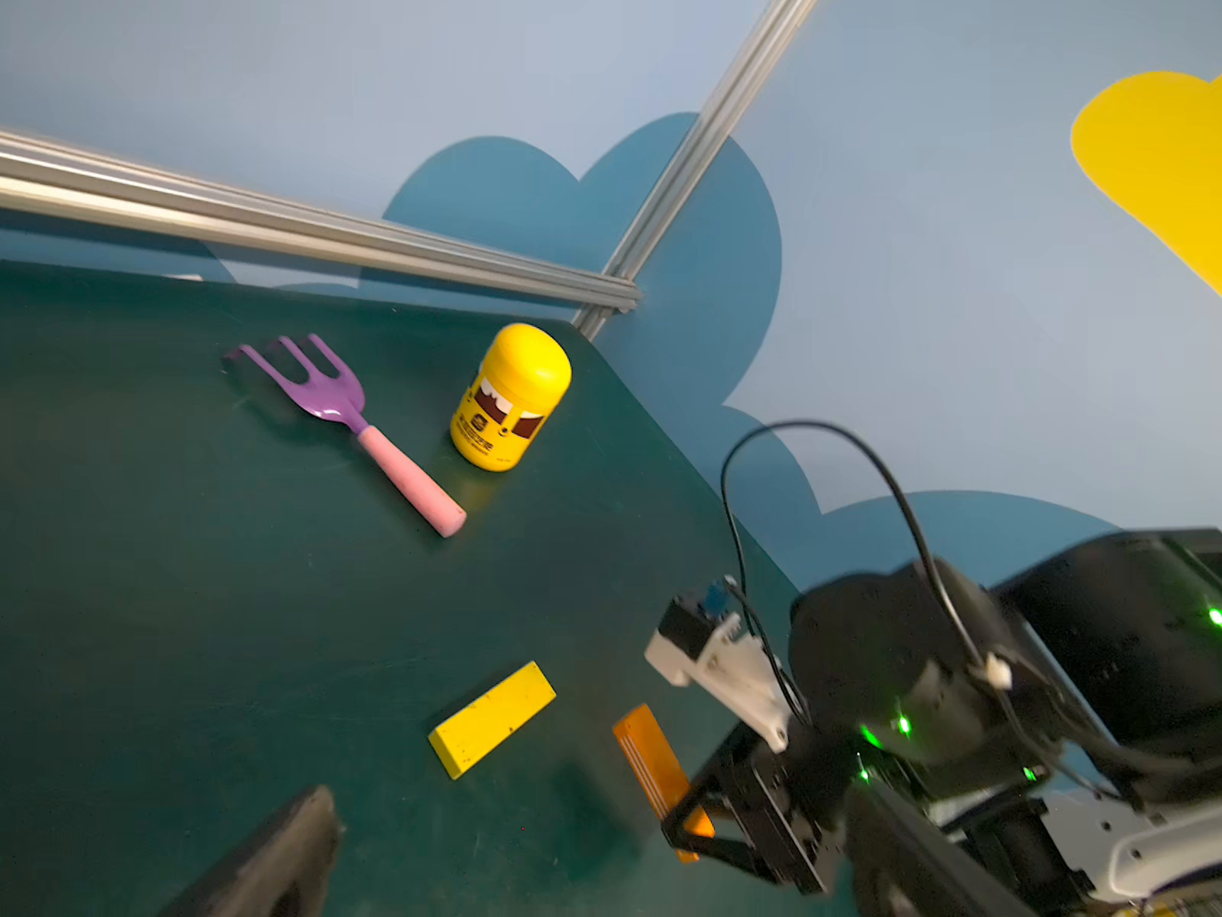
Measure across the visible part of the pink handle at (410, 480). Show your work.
Real span ≈ 10.0 cm
Edge pixels: (361, 432), (459, 529)
Span in the image = √((459 - 361)² + (529 - 432)²) = 138 px
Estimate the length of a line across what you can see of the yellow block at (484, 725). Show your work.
Real span ≈ 8.2 cm
Edge pixels: (440, 757), (546, 681)
Span in the image = √((546 - 440)² + (757 - 681)²) = 130 px
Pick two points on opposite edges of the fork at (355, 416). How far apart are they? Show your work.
Real span ≈ 17.9 cm
Edge pixels: (294, 357), (464, 520)
Span in the image = √((464 - 294)² + (520 - 357)²) = 236 px
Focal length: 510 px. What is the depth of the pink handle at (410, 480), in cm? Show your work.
Distance = focal length · real span / span in the image = 510 · 10.0 / 138 = 37.0 cm
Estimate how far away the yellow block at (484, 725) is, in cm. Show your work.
Distance = focal length · real span / span in the image = 510 · 8.2 / 130 = 32.2 cm
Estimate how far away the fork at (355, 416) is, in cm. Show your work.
Distance = focal length · real span / span in the image = 510 · 17.9 / 236 = 38.7 cm
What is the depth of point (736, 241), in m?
0.68
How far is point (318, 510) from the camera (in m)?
0.34
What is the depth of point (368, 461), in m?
0.39
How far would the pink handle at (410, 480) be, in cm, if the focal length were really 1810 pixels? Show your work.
Distance = focal length · real span / span in the image = 1810 · 10.0 / 138 = 131.2 cm
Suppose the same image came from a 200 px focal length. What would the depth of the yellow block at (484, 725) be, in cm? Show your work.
Distance = focal length · real span / span in the image = 200 · 8.2 / 130 = 12.6 cm
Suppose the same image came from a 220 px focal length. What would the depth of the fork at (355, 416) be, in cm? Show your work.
Distance = focal length · real span / span in the image = 220 · 17.9 / 236 = 16.7 cm
